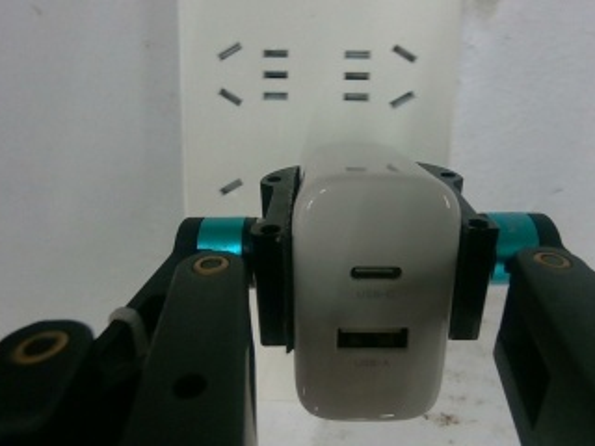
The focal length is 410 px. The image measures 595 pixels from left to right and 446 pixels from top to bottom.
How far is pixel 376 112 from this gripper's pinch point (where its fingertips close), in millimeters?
44

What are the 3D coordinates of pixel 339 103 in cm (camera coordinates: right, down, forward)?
(1.3, -3.8, 12.7)

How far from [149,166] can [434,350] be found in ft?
0.43

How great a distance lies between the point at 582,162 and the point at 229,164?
5.24 inches

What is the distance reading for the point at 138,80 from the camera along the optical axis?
0.531 feet

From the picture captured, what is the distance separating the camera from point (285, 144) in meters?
0.13

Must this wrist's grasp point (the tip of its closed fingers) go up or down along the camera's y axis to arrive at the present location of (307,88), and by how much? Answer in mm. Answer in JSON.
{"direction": "up", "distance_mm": 49}

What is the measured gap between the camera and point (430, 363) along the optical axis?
0.292ft

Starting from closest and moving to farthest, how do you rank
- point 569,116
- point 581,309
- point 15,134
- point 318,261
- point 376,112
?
point 581,309 → point 318,261 → point 376,112 → point 569,116 → point 15,134

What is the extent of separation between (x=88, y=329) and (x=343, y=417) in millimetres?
60

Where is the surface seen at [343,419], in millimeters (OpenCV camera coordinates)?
(11, 46, 94)

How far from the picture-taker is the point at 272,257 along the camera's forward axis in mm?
87

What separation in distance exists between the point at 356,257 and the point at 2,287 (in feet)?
0.57

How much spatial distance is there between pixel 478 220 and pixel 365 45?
0.07 meters

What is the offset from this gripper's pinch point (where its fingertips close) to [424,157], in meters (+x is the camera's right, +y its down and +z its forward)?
(0.024, -0.027, 0.015)

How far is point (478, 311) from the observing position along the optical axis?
0.09 metres

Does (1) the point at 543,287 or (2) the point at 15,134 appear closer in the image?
(1) the point at 543,287

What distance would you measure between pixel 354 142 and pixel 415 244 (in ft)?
0.18

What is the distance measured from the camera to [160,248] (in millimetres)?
172

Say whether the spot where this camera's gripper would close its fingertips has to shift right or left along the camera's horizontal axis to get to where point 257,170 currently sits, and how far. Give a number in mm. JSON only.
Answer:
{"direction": "left", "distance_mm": 29}

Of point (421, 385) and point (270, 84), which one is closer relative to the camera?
point (421, 385)

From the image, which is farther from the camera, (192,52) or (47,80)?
(47,80)

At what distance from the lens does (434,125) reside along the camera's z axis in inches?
4.89

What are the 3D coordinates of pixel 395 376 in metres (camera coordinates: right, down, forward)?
(0.022, 0.035, 0.090)

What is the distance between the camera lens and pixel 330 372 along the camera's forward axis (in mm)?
91

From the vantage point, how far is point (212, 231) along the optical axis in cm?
9.6

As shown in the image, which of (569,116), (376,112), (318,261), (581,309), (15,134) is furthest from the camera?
(15,134)
